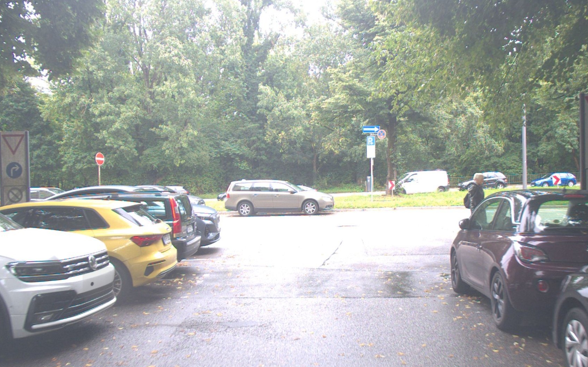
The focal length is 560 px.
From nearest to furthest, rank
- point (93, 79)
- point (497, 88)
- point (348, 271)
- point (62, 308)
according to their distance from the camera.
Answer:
point (62, 308) < point (348, 271) < point (497, 88) < point (93, 79)

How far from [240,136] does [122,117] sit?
17.3 meters

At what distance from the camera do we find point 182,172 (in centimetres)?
6026

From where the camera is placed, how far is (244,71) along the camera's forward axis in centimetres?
6318

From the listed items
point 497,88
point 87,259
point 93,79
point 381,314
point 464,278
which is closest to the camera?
point 87,259

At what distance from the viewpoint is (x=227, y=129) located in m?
69.6

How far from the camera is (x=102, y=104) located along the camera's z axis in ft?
183

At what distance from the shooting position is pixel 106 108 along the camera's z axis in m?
54.8

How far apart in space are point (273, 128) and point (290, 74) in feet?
29.6

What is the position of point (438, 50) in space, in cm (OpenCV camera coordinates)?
(253, -222, 988)

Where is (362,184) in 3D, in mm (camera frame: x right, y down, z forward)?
(7568, 132, 62489)

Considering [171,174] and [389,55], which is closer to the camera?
[389,55]

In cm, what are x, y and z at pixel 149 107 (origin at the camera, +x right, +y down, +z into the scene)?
(-1543, -774, 6066)

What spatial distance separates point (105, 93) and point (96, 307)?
53.2m

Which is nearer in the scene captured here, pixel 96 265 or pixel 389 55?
pixel 96 265

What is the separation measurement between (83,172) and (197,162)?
1569 cm

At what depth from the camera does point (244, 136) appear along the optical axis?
211ft

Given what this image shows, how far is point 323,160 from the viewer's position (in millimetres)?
64907

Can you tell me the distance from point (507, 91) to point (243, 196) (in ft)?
43.0

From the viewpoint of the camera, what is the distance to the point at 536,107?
14.2 m

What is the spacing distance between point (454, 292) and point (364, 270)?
244cm

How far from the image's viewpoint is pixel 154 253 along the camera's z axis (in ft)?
25.9

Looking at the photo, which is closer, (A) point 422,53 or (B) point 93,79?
(A) point 422,53
